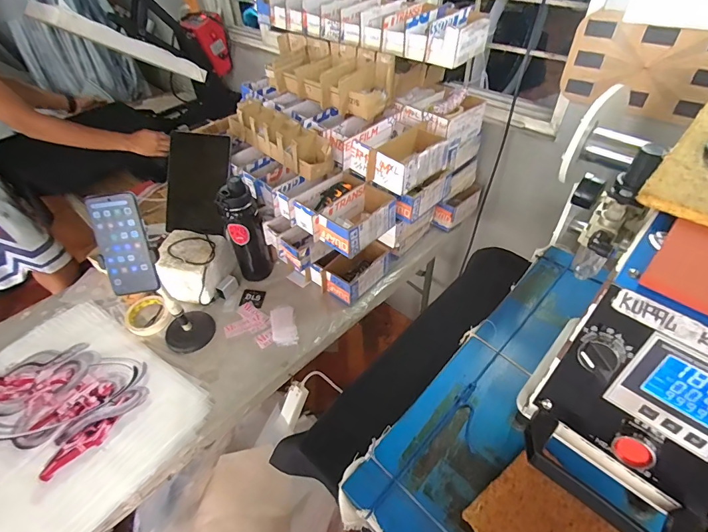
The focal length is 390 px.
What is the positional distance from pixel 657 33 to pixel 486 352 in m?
0.67

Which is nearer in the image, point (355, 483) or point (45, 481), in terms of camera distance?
point (355, 483)

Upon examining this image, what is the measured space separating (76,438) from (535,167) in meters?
1.22

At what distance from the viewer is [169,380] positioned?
820 millimetres

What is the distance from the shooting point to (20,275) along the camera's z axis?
4.708 feet

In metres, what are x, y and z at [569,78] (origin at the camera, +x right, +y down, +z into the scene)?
(0.469, -0.407, 0.844)

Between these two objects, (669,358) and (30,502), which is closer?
(669,358)

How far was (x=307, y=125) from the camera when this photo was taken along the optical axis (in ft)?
3.11

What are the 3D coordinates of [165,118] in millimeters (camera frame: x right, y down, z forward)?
(-838, -654, 1735)

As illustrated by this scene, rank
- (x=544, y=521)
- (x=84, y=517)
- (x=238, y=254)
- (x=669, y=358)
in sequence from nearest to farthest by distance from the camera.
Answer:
(x=669, y=358) < (x=544, y=521) < (x=84, y=517) < (x=238, y=254)

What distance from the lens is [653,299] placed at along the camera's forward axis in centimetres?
26.5

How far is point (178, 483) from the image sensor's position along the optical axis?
0.93m

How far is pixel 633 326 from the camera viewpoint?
276mm

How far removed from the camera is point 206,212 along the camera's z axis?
1.27 metres

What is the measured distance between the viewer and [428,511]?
1.506 ft

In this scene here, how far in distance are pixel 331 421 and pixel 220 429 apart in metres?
0.27

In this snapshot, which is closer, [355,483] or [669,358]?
[669,358]

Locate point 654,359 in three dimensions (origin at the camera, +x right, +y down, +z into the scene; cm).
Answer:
(21.4, 6.7, 27.2)

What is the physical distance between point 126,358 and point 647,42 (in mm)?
1236

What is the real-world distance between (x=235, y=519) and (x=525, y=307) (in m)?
0.73

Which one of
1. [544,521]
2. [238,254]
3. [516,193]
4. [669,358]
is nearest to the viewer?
[669,358]

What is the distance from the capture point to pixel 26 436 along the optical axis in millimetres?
740

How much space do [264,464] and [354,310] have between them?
401mm
